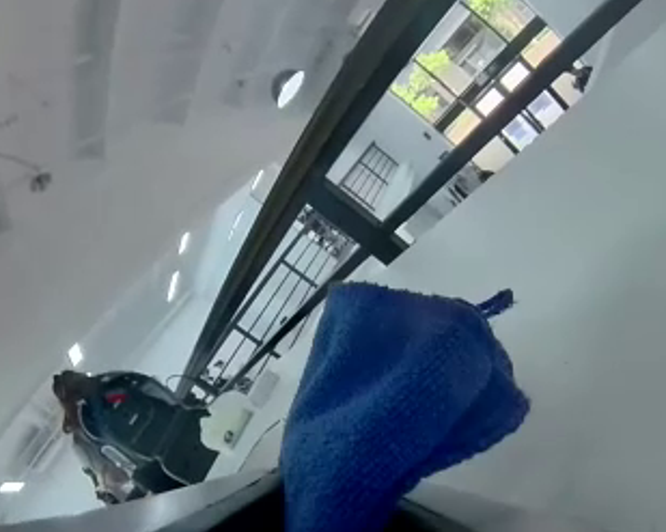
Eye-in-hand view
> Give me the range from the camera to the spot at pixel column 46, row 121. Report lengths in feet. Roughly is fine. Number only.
8
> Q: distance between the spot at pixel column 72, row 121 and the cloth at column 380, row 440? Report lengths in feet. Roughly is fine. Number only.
13
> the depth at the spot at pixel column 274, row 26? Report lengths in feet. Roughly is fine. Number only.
14
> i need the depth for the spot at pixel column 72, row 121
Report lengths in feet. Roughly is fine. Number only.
9
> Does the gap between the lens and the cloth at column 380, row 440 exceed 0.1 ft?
Yep.
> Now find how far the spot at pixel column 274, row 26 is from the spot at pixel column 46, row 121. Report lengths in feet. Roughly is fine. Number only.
11
